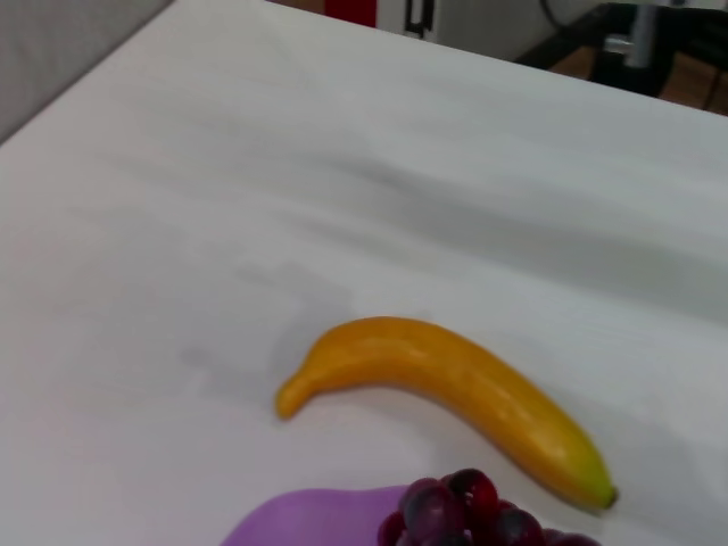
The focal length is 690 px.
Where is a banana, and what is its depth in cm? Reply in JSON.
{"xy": [455, 388], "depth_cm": 38.3}
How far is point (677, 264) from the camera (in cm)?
47.8
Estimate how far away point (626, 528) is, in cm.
36.2
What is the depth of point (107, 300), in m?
0.449
